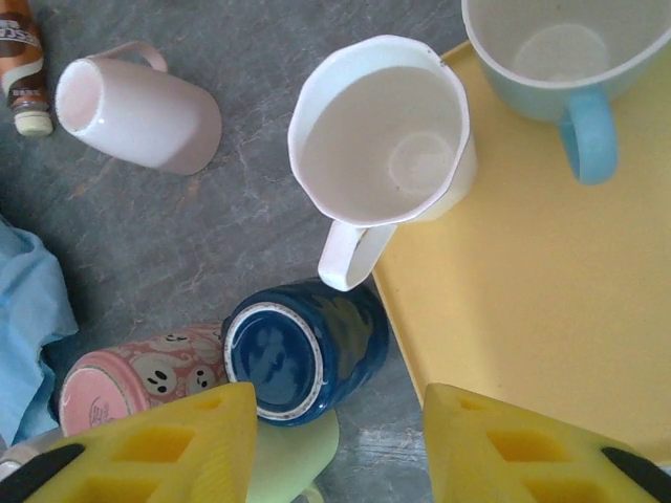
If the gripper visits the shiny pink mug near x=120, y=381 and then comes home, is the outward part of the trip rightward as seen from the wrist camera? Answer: No.
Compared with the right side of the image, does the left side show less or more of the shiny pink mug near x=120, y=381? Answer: More.
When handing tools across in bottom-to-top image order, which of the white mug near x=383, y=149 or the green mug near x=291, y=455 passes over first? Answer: The green mug.
